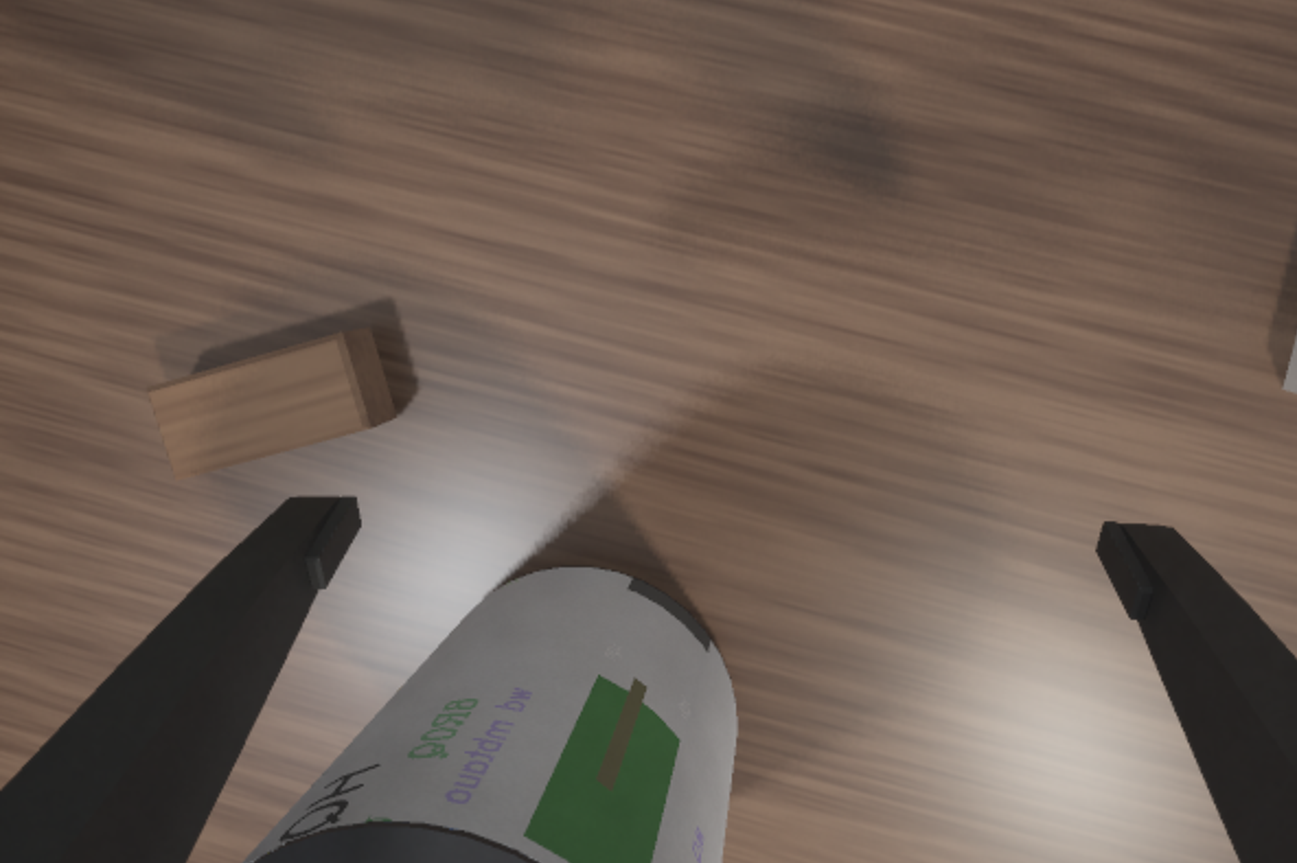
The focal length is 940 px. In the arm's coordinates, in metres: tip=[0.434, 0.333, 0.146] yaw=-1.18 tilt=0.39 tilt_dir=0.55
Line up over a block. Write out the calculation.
Block: pixel (272, 404)
Where the gripper would land: (751, 419)
Offset right in the image: about -0.108 m
Offset up in the image: about 0.001 m
Image right, in the arm's axes = (cos(yaw), sin(yaw)) = (cos(-1.18), sin(-1.18)) = (0.381, -0.925)
Image up, in the arm's axes = (-sin(yaw), cos(yaw)) = (0.925, 0.381)
Move = offset right * image right + offset up * image up = -0.108 * (0.381, -0.925) + 0.001 * (0.925, 0.381) = (-0.040, 0.100) m
New position = tip + move = (0.434, 0.333) + (-0.040, 0.100) = (0.394, 0.433) m
Distance to move = sqrt((-0.040)^2 + 0.100^2) = 0.108 m
Already lined up (within 0.02 m)? 0.108 >= 0.02, so no
